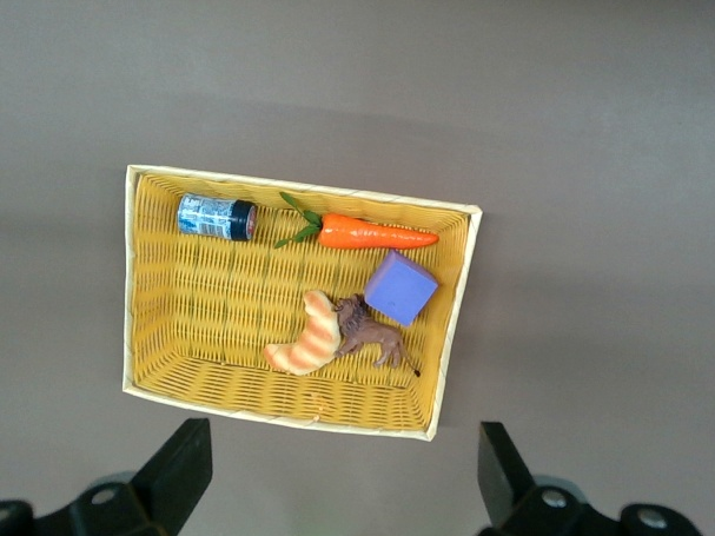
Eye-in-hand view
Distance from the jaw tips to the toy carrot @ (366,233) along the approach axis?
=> 386 millimeters in the pointing direction.
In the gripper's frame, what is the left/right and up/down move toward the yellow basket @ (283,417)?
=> It's 105 millimeters left and 173 millimeters down.
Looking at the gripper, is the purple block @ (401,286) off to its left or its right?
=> Right, judging by the image.
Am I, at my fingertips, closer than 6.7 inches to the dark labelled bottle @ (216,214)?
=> nope
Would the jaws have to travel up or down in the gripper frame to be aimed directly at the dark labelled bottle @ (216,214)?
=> Shift up.
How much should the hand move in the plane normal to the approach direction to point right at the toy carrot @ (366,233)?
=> You'd move 1 millimeter left and 53 millimeters up.
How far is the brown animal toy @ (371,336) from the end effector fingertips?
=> About 411 millimeters.
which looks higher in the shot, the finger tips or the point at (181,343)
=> The point at (181,343) is higher in the shot.
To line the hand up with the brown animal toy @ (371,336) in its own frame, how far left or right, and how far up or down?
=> Go 4 millimeters right and 76 millimeters down.
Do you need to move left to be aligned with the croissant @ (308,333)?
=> yep
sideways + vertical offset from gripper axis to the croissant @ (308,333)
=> You'd move 75 millimeters left and 73 millimeters down.
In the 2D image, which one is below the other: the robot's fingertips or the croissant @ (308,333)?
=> The robot's fingertips appear below the croissant @ (308,333) in the 2D image.
